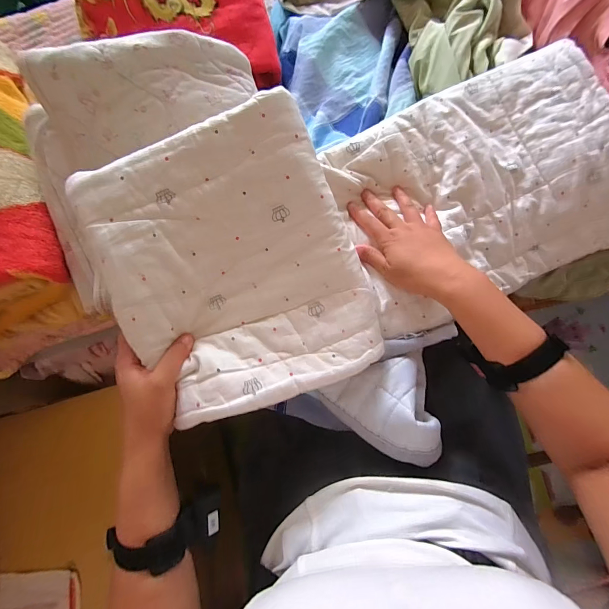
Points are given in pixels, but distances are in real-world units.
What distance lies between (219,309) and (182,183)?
131mm

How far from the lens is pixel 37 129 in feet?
1.40

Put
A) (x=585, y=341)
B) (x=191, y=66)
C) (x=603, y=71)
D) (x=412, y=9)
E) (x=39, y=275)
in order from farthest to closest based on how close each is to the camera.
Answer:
1. (x=585, y=341)
2. (x=412, y=9)
3. (x=603, y=71)
4. (x=39, y=275)
5. (x=191, y=66)

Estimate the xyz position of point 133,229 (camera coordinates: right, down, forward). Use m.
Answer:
(-0.165, -0.072, 0.330)

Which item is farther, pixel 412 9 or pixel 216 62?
pixel 412 9

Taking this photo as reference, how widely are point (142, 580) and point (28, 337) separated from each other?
0.43 m

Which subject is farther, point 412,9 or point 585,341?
point 585,341

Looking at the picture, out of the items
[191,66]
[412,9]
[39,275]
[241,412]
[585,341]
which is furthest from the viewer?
[585,341]

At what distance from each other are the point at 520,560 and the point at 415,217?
0.39m

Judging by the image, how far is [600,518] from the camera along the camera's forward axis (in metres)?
0.28

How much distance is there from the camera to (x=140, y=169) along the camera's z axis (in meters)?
0.33

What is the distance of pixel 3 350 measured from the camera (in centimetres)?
57.0

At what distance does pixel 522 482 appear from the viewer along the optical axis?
0.45 meters

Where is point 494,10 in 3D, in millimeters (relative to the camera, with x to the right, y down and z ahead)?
(290, -449, 521)

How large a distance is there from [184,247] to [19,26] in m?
0.66

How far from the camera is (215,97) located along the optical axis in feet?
1.32

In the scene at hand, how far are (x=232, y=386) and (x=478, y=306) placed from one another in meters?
0.26

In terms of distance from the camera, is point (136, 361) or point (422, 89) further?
point (422, 89)

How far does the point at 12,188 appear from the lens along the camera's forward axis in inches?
17.53

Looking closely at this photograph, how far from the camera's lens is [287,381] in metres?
0.35

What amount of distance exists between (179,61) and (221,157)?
154mm

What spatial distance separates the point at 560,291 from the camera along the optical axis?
0.60m

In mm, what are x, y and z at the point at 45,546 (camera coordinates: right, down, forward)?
(-551, 515, 725)
